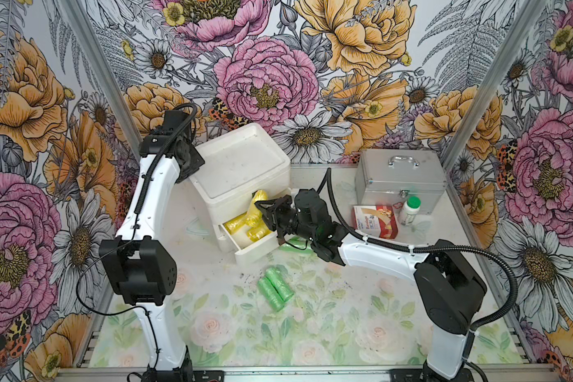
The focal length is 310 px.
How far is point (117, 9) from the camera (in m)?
0.842
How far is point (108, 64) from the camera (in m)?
0.951
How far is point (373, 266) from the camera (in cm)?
60.3
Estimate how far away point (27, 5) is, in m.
0.691
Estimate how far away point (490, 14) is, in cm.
85.6
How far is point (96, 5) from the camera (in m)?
0.832
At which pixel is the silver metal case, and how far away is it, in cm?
(381, 181), 100.2 cm
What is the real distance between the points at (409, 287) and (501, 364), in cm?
27.3
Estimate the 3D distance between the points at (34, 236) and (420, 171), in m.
1.066
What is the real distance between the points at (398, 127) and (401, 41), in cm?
32.2
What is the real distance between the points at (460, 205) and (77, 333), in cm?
131.4
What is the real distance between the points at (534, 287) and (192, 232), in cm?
101.1
